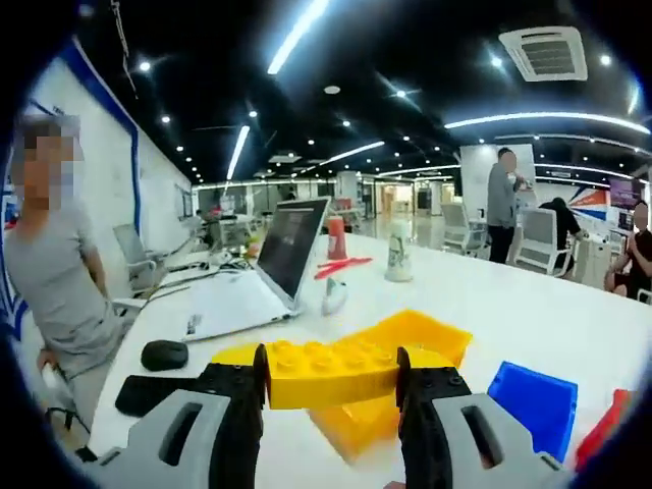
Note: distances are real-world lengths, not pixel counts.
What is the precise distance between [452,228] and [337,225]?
2061 mm

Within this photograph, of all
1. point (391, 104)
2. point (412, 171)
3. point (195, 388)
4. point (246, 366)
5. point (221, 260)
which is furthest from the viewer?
point (412, 171)

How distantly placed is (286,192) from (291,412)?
523.2cm

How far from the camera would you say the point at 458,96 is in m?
2.21

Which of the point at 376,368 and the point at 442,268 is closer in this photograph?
the point at 376,368

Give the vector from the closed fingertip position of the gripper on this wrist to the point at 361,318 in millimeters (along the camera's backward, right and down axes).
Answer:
(-292, 52, 92)

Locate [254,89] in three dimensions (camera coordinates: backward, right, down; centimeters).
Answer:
(-231.2, -107.6, -222.7)

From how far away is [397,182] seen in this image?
484.0 cm

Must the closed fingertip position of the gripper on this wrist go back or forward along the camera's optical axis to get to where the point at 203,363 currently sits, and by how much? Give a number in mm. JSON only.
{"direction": "forward", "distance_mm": 138}

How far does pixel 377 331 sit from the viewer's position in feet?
0.82

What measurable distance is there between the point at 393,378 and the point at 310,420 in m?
0.18

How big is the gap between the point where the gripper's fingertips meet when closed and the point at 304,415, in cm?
16.3

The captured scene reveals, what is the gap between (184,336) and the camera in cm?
31.1

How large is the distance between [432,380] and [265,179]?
557.8 centimetres

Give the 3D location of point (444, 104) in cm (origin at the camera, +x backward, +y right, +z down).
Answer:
(-256.7, 186.1, -230.5)

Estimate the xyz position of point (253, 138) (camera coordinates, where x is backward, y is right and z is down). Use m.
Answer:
(-4.005, -1.655, -2.326)

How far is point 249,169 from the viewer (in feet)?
16.62

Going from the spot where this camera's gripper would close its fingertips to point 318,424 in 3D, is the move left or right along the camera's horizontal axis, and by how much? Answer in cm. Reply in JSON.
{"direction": "left", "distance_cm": 2.4}

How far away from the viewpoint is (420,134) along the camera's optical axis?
3.90 metres

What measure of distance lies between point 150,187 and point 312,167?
3703 mm

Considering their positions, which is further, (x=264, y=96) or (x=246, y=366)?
(x=264, y=96)

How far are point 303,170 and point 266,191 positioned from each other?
1045 mm

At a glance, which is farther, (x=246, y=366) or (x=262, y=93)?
(x=262, y=93)

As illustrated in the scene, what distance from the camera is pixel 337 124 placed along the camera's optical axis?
3.73 m

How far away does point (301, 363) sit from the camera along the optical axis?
0.288ft

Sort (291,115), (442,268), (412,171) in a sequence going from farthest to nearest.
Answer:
(412,171), (291,115), (442,268)

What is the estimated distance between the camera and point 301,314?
444 mm
